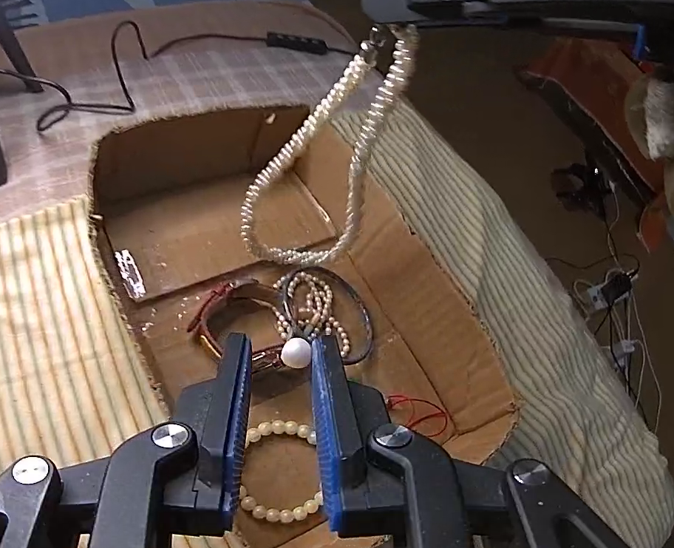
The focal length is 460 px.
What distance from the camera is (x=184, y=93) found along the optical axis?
37.1cm

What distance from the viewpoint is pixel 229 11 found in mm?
481

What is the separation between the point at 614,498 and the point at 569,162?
4.041 feet

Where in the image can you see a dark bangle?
[354,301]

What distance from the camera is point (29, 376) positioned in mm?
209

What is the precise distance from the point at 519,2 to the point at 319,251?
242 mm

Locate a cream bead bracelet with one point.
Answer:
(276, 505)

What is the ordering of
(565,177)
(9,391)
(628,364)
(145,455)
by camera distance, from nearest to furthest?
(145,455), (9,391), (628,364), (565,177)

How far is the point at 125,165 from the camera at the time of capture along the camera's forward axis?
26.1 cm

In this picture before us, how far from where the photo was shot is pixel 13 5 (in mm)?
386

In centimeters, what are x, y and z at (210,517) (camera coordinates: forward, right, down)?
(6.8, -2.0, 4.2)

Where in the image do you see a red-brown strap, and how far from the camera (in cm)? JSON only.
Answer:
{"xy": [218, 317], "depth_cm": 26.7}

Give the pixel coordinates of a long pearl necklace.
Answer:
(272, 174)

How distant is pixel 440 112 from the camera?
1168 mm

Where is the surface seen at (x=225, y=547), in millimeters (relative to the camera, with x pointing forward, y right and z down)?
(206, -54, 147)

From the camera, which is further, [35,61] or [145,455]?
[35,61]

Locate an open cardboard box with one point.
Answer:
(100, 179)

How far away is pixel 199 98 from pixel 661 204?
152.7cm

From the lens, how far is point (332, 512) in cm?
7.5

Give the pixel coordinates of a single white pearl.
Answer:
(296, 353)

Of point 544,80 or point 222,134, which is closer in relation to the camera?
point 222,134

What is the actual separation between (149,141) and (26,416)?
0.601ft

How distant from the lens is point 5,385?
200mm
